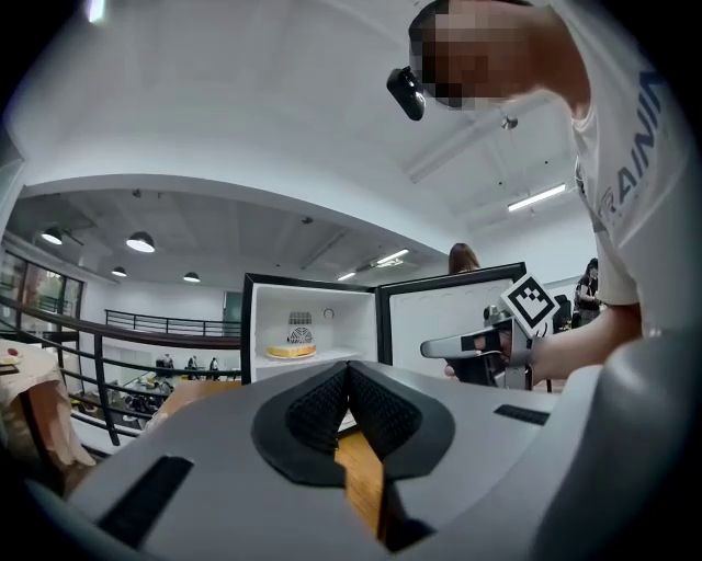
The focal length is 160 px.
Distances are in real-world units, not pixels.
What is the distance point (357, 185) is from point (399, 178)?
1.107 meters

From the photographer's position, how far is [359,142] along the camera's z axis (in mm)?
2016

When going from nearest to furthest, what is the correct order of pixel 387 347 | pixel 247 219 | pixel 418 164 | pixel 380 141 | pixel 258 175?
1. pixel 387 347
2. pixel 258 175
3. pixel 380 141
4. pixel 418 164
5. pixel 247 219

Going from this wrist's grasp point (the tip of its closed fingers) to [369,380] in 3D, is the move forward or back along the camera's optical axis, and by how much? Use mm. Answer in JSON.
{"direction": "back", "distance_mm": 26}

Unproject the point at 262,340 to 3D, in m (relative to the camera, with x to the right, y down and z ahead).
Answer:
(-0.285, 0.200, 0.507)

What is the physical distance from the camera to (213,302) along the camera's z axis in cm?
433.8

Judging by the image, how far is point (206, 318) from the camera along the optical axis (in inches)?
165.50

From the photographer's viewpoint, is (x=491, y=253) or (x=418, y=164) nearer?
(x=418, y=164)

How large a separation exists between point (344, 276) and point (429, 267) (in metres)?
2.699

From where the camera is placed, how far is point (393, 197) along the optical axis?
2.192 metres

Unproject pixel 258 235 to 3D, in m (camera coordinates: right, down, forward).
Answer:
(-1.966, -1.025, 3.344)

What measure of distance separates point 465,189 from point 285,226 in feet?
12.097

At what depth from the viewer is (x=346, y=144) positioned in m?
1.874

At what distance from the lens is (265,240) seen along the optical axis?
140.30 inches

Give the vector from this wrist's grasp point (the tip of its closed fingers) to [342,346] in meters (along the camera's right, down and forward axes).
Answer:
(-0.026, 0.210, 0.528)

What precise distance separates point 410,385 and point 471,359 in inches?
7.02

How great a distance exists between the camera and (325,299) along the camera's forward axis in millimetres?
569

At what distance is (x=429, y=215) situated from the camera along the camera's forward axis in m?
2.717

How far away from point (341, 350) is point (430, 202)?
332.7 centimetres

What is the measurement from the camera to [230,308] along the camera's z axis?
15.491 ft

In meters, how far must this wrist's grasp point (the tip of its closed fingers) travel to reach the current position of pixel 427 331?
0.384

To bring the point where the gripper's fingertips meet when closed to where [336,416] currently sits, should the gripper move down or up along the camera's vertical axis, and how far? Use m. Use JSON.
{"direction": "down", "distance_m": 0.033}

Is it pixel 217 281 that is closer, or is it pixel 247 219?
pixel 247 219

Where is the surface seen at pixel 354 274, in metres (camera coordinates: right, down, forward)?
(0.251, -0.227, 5.541)

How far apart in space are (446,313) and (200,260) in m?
5.618

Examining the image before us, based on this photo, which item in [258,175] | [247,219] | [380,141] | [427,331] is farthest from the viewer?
[247,219]

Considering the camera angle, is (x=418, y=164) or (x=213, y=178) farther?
(x=418, y=164)
